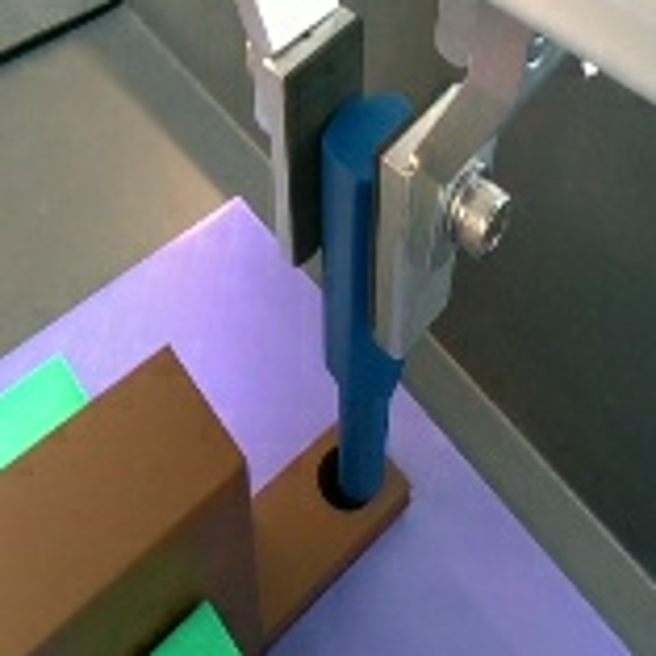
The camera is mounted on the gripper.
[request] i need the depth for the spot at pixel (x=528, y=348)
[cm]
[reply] Looks like 28.6cm.
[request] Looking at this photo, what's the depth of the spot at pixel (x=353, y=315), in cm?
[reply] It's 15.2cm away.
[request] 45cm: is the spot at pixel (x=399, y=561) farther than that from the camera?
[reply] No
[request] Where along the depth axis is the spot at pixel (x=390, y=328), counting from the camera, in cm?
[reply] Looks like 14.0cm.
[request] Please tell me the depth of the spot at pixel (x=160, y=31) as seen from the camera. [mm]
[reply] Estimated at 441mm.
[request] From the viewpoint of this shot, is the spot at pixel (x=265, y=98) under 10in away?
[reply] Yes
